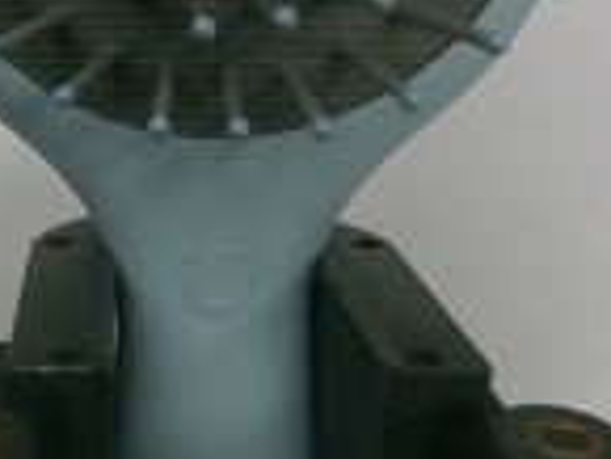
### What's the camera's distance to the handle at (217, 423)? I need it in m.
About 0.089 meters from the camera.

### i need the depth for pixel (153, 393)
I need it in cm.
It's roughly 8.9 centimeters from the lens.

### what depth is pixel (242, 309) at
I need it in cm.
I'd estimate 9.0 centimeters.

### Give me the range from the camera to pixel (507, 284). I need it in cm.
Around 18.1 centimeters.

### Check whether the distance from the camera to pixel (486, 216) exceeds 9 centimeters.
Yes.

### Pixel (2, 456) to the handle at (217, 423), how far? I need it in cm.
Straight line: 2.7 centimeters.

